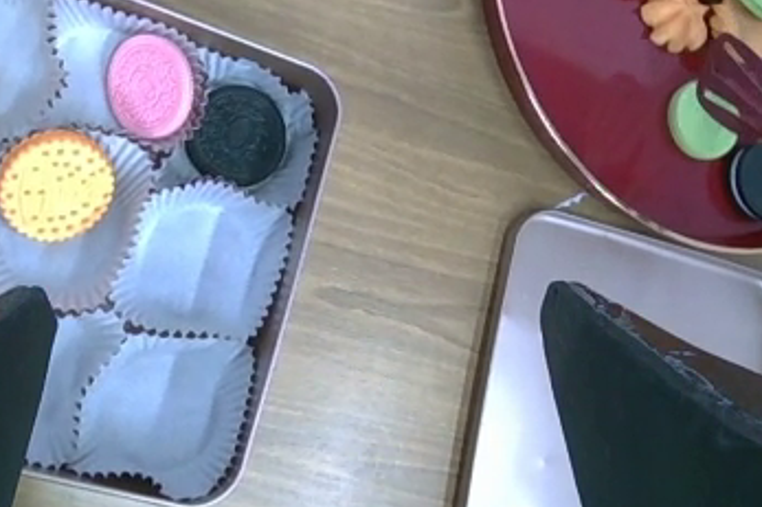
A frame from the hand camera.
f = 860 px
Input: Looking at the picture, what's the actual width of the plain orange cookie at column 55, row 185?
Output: 1.8 inches
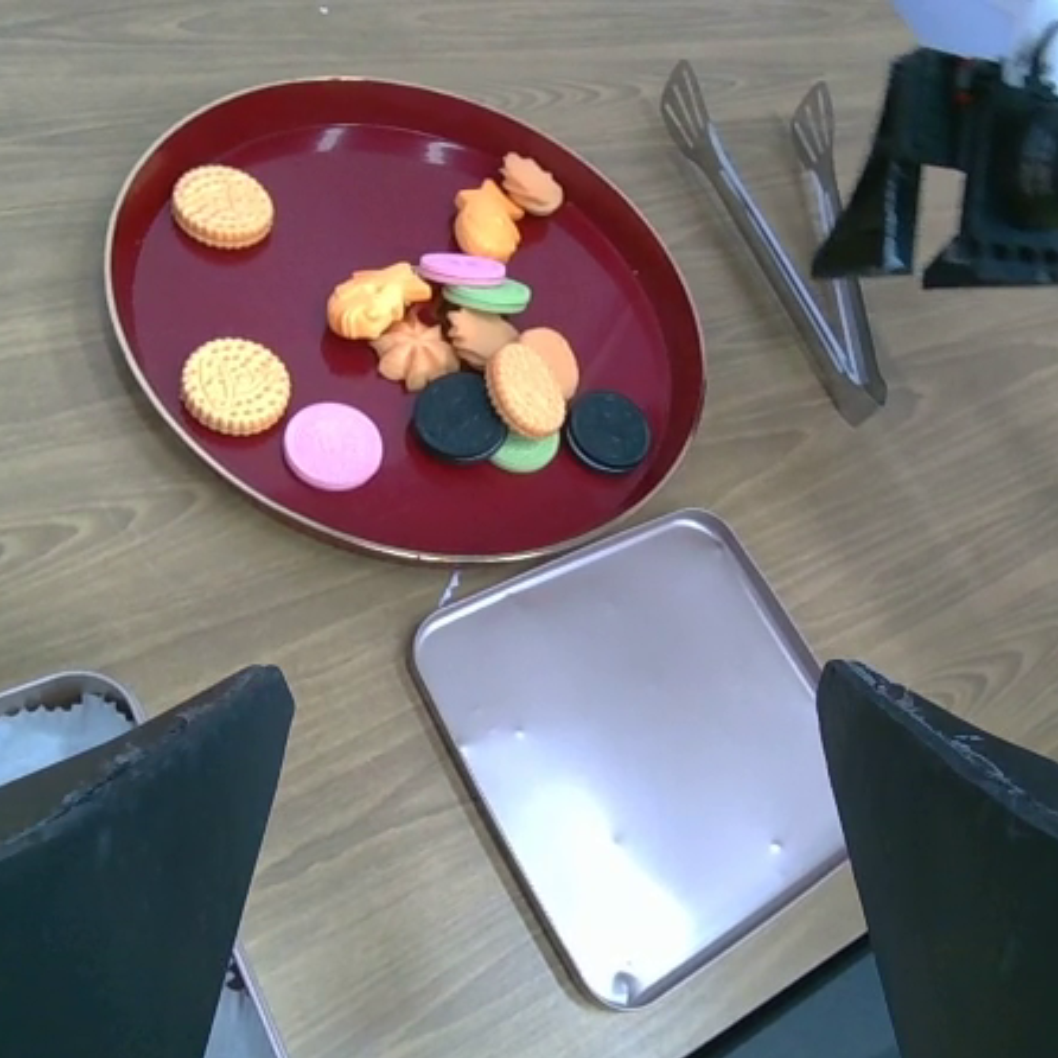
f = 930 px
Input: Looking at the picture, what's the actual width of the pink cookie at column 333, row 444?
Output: 1.8 inches
